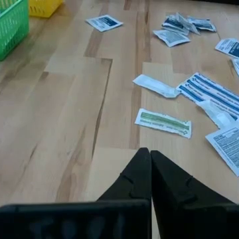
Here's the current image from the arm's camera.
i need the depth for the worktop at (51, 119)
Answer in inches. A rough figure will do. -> About 9 in.
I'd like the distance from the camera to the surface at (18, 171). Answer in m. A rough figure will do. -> About 0.19 m.
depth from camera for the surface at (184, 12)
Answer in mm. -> About 443 mm.
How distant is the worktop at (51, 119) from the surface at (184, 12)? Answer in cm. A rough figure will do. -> About 37 cm.
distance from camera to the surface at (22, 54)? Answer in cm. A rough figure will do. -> About 31 cm.
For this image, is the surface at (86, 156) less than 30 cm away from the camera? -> Yep.
